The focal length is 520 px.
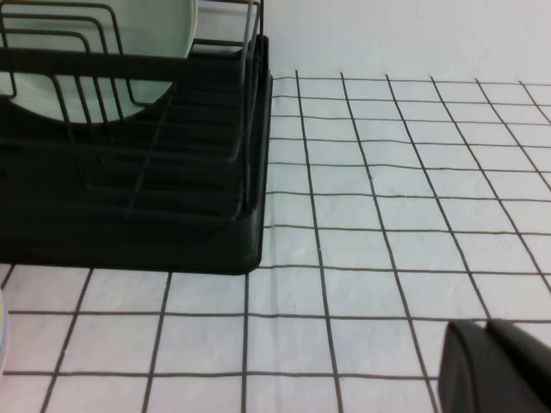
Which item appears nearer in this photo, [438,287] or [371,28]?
[438,287]

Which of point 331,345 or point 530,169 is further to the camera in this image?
point 530,169

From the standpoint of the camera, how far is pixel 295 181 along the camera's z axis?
437 mm

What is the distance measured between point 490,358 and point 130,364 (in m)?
0.25

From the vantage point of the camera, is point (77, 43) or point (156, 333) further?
point (77, 43)

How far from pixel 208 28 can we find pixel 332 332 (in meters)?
0.37

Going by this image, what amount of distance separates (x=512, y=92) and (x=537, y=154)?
0.12 m

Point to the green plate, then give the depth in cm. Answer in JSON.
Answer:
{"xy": [130, 33], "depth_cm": 45.2}

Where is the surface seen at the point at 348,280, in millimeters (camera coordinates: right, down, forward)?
(55, 47, 359)

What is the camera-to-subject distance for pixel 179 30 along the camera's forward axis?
0.43m

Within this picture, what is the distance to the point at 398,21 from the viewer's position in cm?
56.5

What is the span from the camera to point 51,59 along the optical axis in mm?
281

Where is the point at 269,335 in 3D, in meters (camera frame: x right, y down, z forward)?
(0.000, 0.076, 0.321)

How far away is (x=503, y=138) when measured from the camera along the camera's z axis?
0.51m

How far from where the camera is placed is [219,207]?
0.36m

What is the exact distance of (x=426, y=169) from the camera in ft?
1.52

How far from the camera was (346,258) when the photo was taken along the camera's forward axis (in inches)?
14.73

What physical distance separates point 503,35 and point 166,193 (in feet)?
1.42
